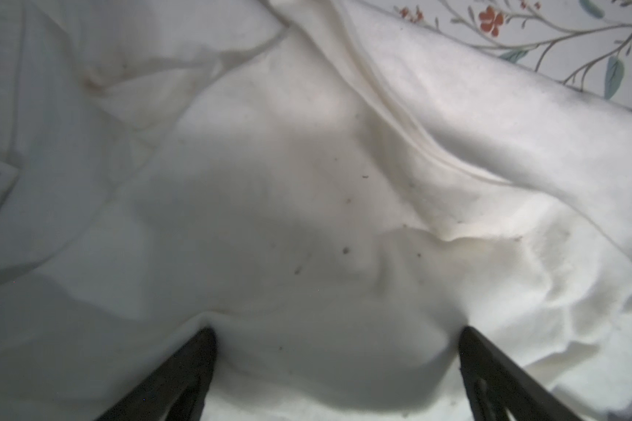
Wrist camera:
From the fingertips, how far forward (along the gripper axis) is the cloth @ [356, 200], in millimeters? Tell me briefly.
33 millimeters from the fingertips.

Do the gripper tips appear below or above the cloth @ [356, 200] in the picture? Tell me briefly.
In the picture, the gripper tips are below the cloth @ [356, 200].

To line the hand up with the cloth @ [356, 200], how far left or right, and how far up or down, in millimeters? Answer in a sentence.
The move is 10 millimeters to the right and 41 millimeters up.

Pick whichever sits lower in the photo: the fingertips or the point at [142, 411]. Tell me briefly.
In the photo, the point at [142, 411] appears lower than the fingertips.

